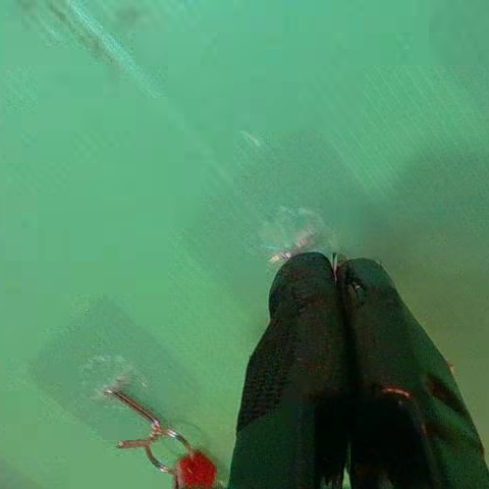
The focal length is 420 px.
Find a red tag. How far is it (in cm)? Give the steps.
Position in the image: (195, 469)
Edges: (176, 470), (215, 470)
Apparent size = 215 − 176 = 39 px
Real size ≈ 1.5 cm
Distance from the camera = focal length × real size / apparent size = 420 × 1.5 / 39 = 16.2 cm
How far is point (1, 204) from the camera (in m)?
0.123
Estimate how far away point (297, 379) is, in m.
0.061
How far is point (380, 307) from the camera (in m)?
0.073
